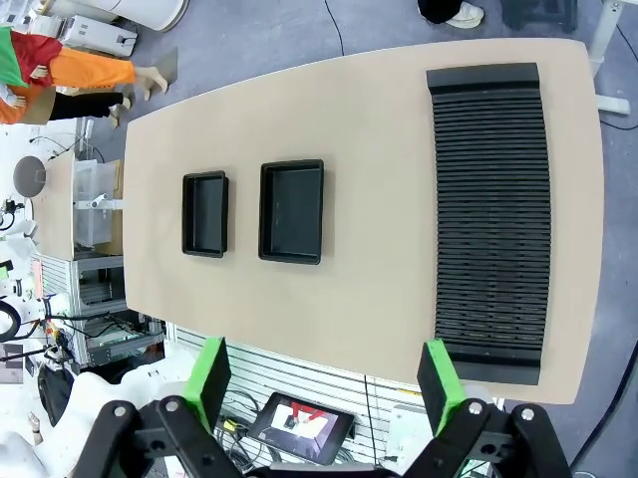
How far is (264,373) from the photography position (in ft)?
3.087

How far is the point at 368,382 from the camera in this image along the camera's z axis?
774 mm

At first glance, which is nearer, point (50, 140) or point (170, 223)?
point (170, 223)

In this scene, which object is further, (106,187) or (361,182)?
(106,187)

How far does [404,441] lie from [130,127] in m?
1.174

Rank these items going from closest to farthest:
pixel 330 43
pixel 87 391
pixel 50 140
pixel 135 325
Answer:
1. pixel 87 391
2. pixel 330 43
3. pixel 135 325
4. pixel 50 140

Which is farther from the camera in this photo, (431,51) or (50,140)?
(50,140)

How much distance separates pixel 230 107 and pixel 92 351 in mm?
1751

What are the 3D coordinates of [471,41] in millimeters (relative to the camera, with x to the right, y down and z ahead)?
(258, -349, 489)

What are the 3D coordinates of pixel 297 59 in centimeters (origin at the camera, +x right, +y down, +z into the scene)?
(-10.4, -97.6, 165.7)

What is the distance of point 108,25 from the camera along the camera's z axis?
2.185 m

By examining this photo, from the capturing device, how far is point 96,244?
1.913 metres

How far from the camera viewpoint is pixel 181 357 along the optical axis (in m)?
1.059

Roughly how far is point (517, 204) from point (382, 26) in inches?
53.73

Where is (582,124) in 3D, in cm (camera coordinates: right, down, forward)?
(40.8, -19.0, 41.6)

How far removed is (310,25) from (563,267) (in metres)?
1.710

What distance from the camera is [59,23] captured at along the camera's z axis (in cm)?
193.8

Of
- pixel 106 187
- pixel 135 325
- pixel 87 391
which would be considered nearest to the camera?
pixel 87 391

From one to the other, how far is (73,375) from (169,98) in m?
1.911

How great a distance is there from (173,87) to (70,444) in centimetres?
225.5

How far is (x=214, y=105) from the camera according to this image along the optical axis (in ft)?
2.565

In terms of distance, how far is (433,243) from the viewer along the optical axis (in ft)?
1.836

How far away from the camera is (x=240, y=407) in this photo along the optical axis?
1004mm
